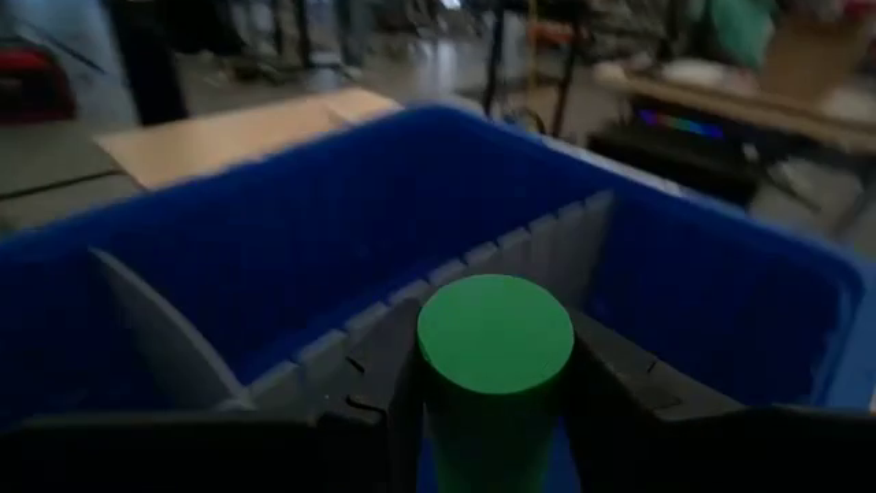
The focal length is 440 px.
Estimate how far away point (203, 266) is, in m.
0.388
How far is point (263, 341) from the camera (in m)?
0.467
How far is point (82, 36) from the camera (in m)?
3.355
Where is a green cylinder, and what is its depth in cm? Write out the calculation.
Location: (494, 323)
Endpoints: (427, 384), (555, 384)
Span in the image = 555 - 427 = 128 px
Actual span ≈ 2.4 cm
Distance = focal length · actual span / span in the image = 440 · 2.4 / 128 = 8.2 cm
